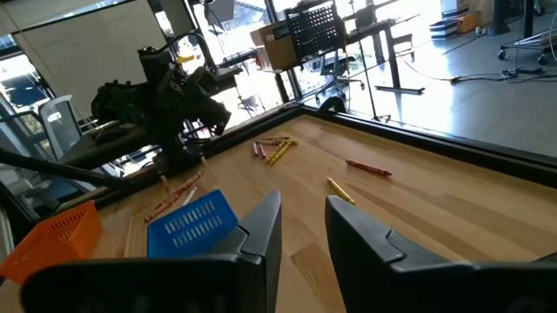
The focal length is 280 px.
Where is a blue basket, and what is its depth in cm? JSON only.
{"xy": [184, 233], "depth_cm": 42.1}
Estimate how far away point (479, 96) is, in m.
2.511
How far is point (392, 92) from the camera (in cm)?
337.0
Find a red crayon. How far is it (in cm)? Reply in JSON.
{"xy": [360, 165], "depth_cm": 47.0}
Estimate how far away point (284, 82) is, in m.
3.105
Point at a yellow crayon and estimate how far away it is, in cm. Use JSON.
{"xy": [289, 144], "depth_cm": 64.5}
